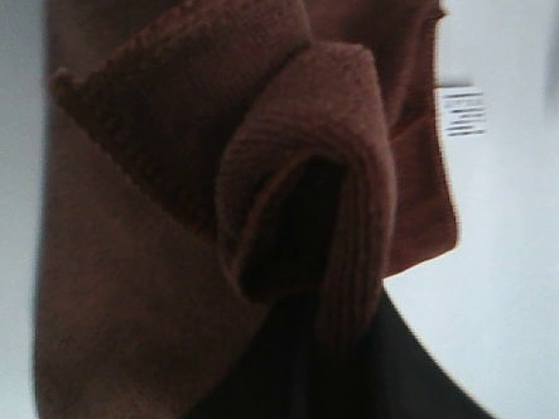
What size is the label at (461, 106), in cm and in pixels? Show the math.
Physical span: about 2.6 cm
Opposite edges: (458, 83), (465, 135)
Span in the image = sqrt((465 - 458)^2 + (135 - 83)^2) = 52 px
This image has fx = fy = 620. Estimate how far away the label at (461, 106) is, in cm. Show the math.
Distance = focal length * physical span / span in the image = 620 * 2.6 / 52 = 31.0 cm
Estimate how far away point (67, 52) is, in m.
0.190
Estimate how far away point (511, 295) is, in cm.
34.6
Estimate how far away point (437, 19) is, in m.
0.289
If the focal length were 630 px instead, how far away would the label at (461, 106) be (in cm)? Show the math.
Distance = focal length * physical span / span in the image = 630 * 2.6 / 52 = 31.5 cm
